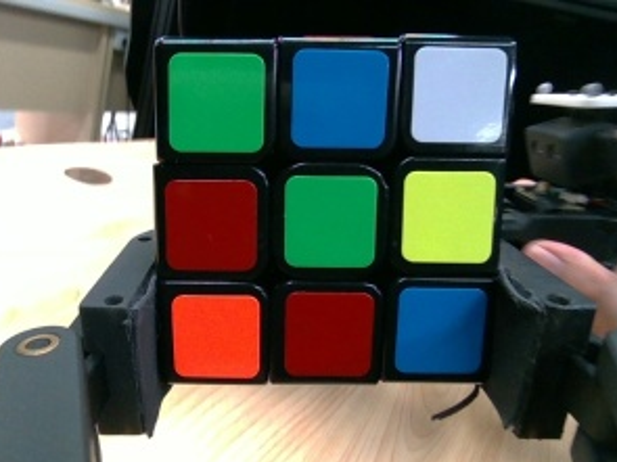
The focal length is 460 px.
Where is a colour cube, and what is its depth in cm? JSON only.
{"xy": [331, 136], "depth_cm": 7.6}
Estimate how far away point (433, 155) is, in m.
0.077
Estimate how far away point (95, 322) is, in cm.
7.2
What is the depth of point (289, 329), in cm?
8.2
